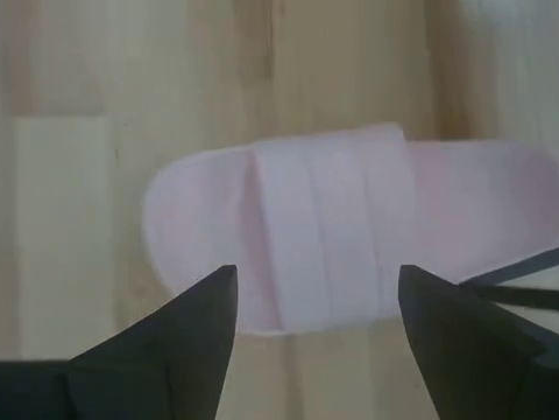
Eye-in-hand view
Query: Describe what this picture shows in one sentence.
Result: A pale pink slipper with a wide band across it lies on a light wooden surface, with two dark gripper fingers in the foreground.
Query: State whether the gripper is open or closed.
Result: Open
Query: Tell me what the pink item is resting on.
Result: A light wooden surface
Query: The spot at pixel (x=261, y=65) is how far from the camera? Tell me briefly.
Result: Close to 221 millimeters.
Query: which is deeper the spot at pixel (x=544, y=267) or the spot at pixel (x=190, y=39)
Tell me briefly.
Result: The spot at pixel (x=544, y=267) is further.
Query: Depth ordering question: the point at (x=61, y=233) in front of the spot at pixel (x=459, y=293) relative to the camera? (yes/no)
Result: no
